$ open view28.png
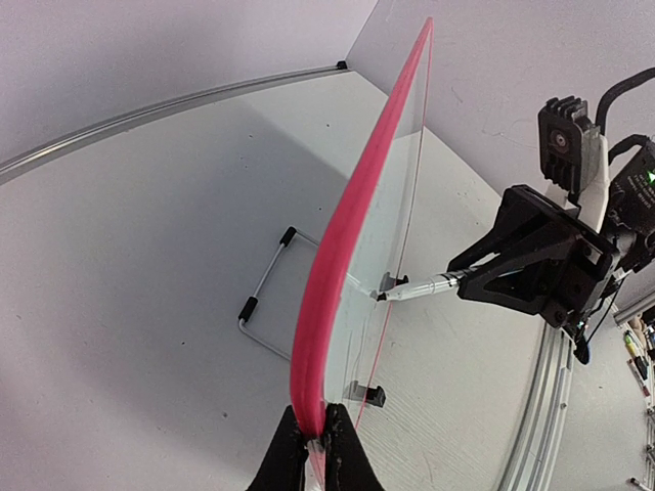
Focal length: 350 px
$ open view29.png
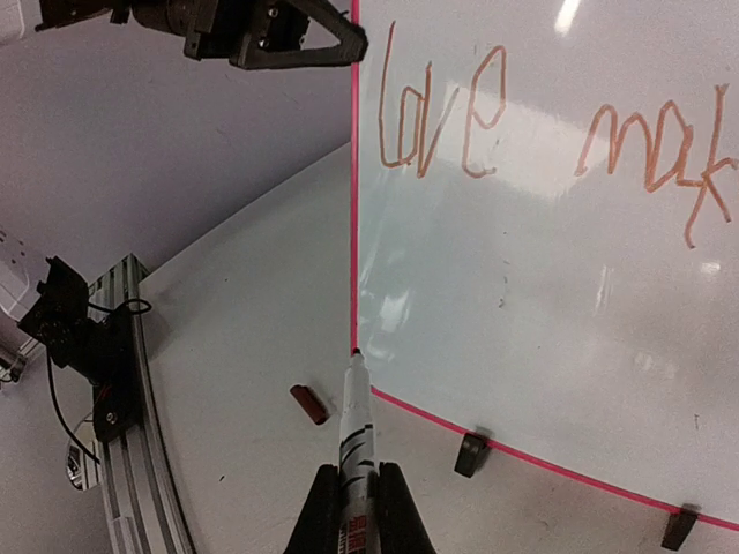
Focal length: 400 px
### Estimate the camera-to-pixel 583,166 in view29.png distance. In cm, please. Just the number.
16

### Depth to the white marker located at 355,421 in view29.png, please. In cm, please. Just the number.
11

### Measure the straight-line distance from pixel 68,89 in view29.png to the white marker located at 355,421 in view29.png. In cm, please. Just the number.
54

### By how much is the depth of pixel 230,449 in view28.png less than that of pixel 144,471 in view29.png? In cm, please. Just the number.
6

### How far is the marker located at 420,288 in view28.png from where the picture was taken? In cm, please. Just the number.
18

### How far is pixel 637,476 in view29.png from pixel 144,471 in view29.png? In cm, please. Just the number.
41

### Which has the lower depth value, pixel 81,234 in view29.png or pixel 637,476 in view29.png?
pixel 637,476 in view29.png

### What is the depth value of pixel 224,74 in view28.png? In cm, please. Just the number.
57

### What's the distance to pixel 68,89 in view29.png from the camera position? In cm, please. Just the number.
37

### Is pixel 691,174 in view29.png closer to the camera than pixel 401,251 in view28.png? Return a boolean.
true

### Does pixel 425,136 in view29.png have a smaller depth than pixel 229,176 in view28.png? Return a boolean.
true

